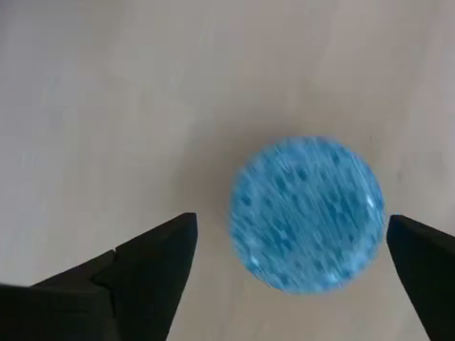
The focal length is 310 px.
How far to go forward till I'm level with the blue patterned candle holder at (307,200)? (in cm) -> 1.2
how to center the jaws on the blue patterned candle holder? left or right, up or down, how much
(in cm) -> 0.7 right, 0.5 up
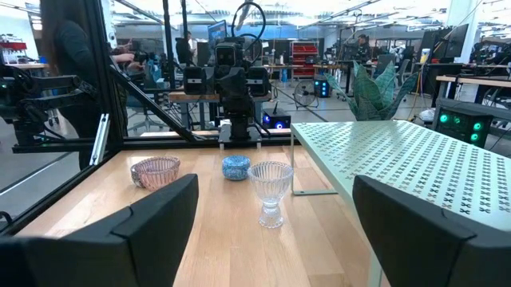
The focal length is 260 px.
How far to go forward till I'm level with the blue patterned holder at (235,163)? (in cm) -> 40.2
